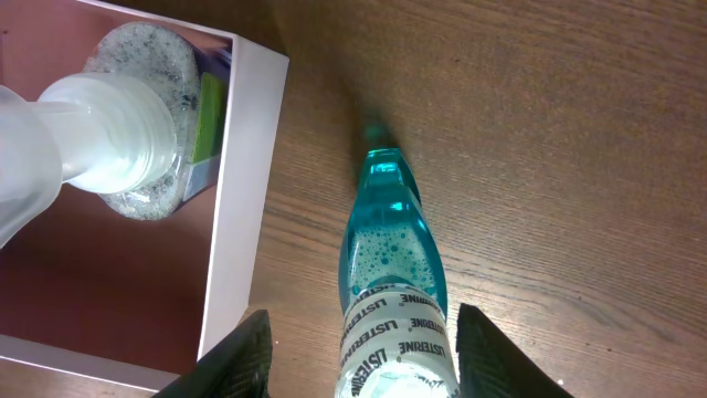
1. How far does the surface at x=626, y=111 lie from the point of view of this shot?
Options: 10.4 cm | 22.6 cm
22.6 cm
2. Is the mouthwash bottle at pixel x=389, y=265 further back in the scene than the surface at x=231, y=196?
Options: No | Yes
No
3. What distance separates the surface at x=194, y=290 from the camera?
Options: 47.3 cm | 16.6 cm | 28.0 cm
28.0 cm
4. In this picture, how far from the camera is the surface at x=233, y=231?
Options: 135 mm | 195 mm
195 mm
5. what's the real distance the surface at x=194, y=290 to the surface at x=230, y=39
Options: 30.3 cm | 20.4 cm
20.4 cm
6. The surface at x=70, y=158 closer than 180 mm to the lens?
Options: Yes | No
Yes
